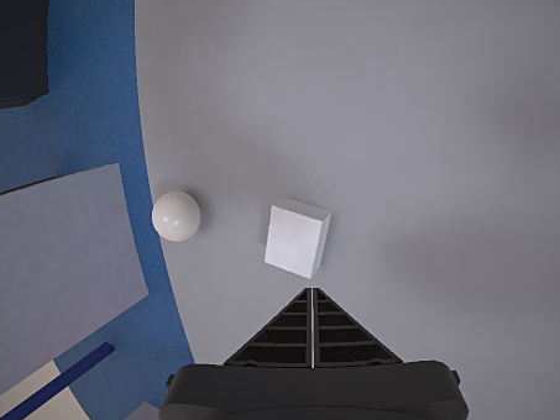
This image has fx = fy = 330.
Q: Is the spot at pixel [397, 219] farther from the camera than the ball near [176, 216], or is it the other way around?
A: ball near [176, 216]
Q: which one is more distant the block near [297, 236] or the spot at pixel [189, 119]
A: spot at pixel [189, 119]
Q: Tell me the distance from the viewpoint to the spot at pixel [265, 198]. (in cm) Round it.
A: 24
Q: Need the farther of the spot at pixel [111, 293] and the spot at pixel [406, 261] from the camera.
A: spot at pixel [111, 293]
